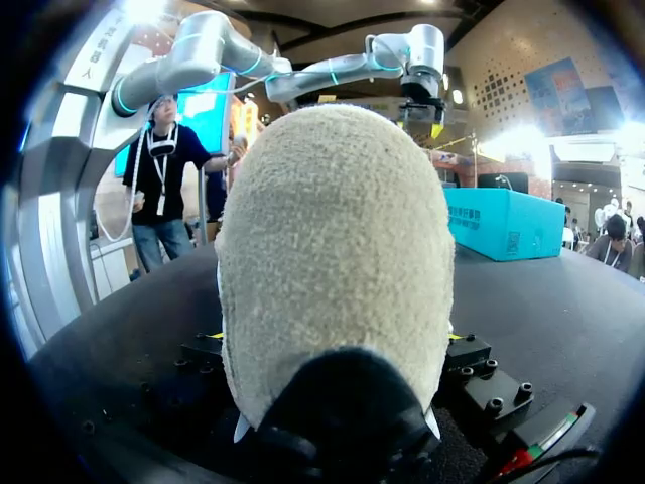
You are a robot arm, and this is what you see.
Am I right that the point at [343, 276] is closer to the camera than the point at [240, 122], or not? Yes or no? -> yes
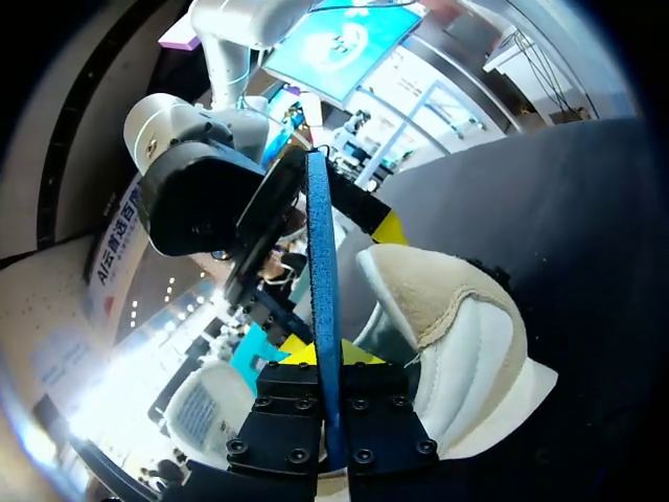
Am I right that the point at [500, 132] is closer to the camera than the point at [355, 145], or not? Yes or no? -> yes
